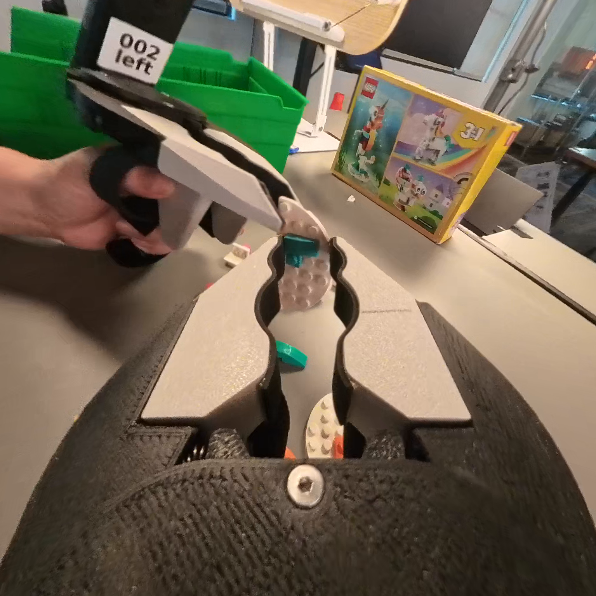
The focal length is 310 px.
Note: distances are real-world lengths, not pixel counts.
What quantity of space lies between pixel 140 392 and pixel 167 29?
220 millimetres

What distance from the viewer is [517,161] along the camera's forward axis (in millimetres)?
4251

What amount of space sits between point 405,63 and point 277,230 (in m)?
3.921

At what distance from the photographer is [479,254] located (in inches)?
14.98

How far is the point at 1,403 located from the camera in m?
0.163

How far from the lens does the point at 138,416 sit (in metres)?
0.068

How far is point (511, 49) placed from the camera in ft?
12.205

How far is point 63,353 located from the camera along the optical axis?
18.5 centimetres

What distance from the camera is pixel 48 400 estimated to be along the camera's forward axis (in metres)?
0.168

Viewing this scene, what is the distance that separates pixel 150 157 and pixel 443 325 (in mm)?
142

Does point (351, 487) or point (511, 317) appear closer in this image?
point (351, 487)

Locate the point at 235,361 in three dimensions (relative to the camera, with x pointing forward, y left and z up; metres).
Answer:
(0.079, 0.015, -0.015)

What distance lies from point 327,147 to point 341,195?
169 mm

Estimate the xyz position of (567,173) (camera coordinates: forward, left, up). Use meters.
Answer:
(3.484, -3.217, 1.499)

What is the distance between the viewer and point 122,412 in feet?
0.227

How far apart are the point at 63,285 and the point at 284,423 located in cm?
17.4

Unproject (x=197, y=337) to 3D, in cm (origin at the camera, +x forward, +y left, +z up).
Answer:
(8.6, 2.6, -1.0)

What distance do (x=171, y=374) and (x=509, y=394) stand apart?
76mm

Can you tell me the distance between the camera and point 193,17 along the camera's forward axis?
2.136m

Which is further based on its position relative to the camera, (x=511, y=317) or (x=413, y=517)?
(x=511, y=317)
